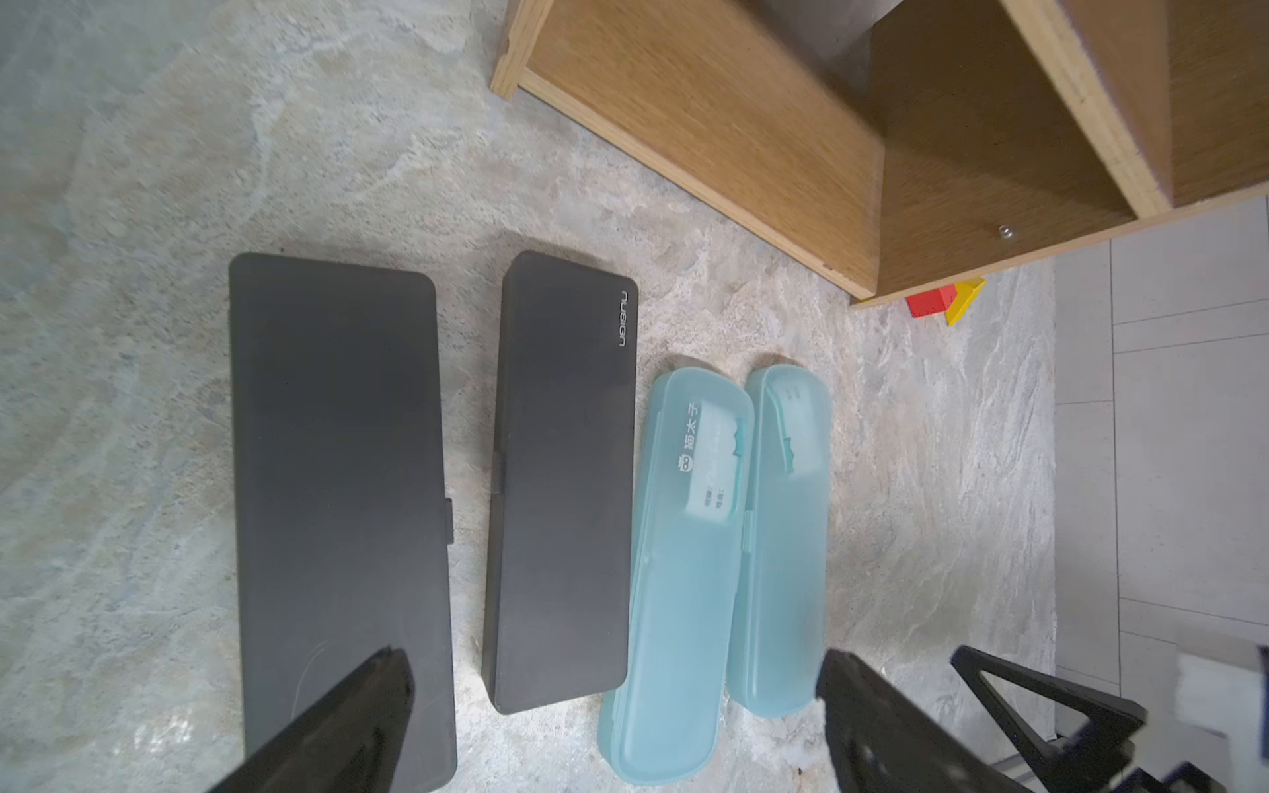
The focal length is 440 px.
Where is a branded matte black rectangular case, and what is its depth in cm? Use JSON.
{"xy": [557, 590], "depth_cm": 20.6}
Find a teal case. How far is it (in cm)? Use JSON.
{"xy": [777, 620], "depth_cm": 28.7}
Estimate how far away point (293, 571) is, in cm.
15.7
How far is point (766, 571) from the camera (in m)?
0.286
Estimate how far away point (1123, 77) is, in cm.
18.0
